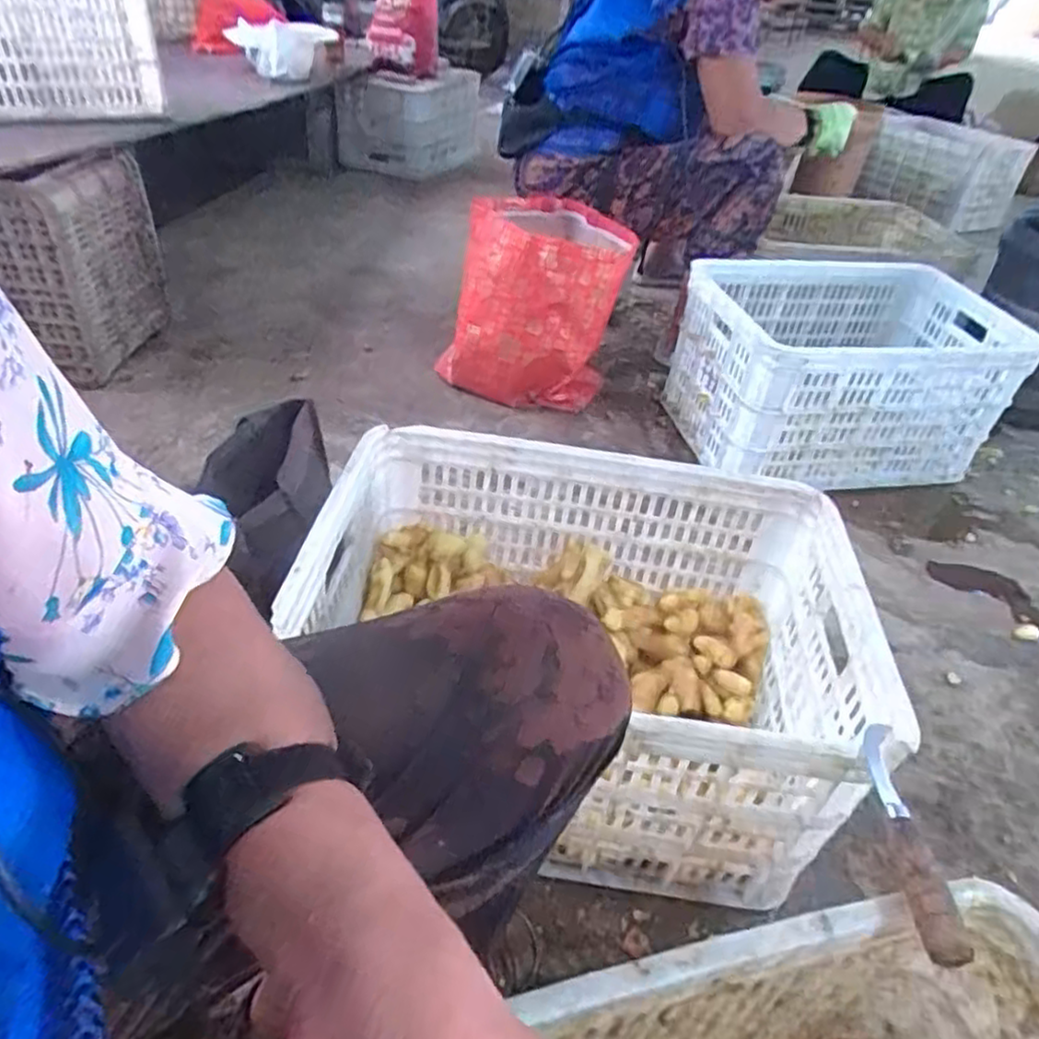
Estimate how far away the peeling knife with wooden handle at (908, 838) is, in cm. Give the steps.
Opposite edges: (865, 731), (956, 967)
Physical size ≈ 17.5 cm
Apparent size = sqrt((956 - 865)^2 + (967 - 731)^2) = 253 px
Focal length ≈ 710 px
Depth = focal length * physical size / apparent size = 710 * 17.5 / 253 = 49.1 cm
